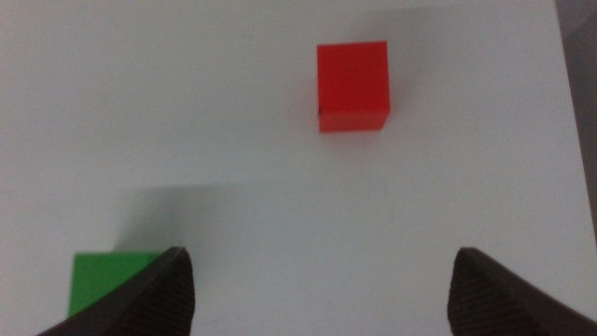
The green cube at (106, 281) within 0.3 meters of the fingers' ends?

Yes

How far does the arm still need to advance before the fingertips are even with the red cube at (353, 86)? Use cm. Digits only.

19

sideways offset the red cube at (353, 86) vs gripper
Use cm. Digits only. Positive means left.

-3

